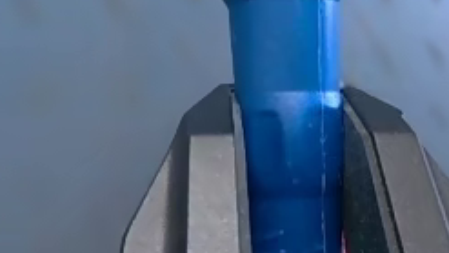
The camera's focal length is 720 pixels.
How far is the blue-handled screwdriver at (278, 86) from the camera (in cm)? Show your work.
Actual size ≈ 1.8 cm
Edges: (234, 88), (340, 85)
Size in pixels = √((340 - 234)² + (88 - 85)²) = 106 px
Distance = focal length × actual size / size in pixels = 720 × 1.8 / 106 = 12.2 cm
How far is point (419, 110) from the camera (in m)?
0.278
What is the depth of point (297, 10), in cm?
12.3
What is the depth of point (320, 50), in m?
0.124
